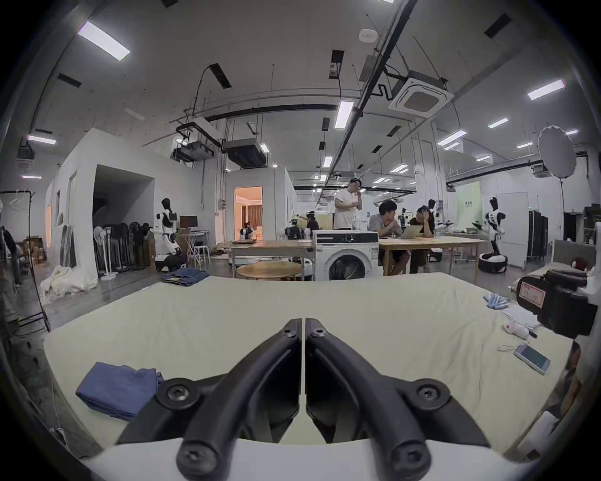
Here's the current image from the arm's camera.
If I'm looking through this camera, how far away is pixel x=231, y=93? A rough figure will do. 4.26 m
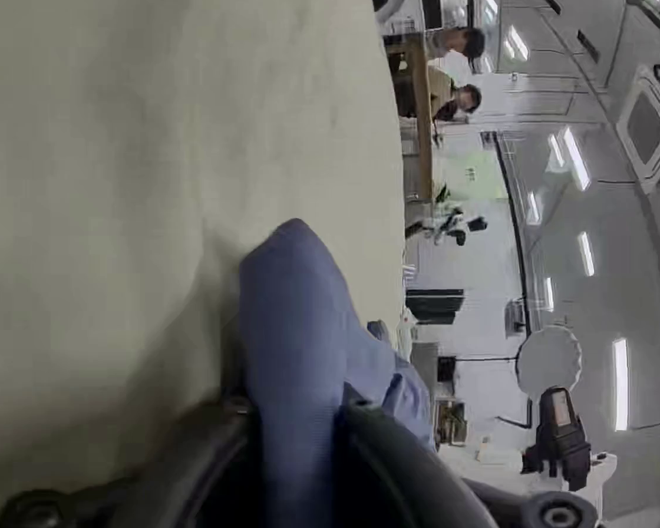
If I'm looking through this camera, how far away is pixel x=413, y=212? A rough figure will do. 4.68 m
